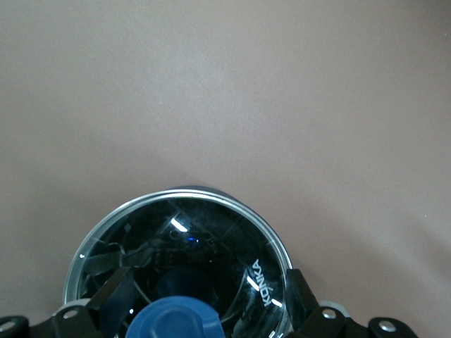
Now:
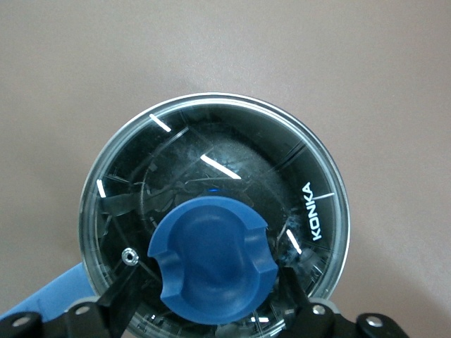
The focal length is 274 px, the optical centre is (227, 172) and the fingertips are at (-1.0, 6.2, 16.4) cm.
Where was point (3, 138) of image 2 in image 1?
out of view
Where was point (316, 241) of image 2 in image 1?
[266, 306]
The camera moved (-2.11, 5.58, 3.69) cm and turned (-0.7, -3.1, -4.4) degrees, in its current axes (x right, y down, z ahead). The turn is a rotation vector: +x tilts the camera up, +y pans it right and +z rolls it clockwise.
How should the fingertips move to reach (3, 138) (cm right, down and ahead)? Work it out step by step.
Match in image 1: out of view, so can't triangulate
Estimated depth: about 25.3 cm
Right of the camera: about -21.0 cm
Down from the camera: about -3.2 cm
Offset = (right, down, depth) - fingertips = (-21.0, -3.2, 25.3) - (-1.0, 6.2, 16.4) = (-20.0, -9.4, 8.9) cm
Between the fingers? no
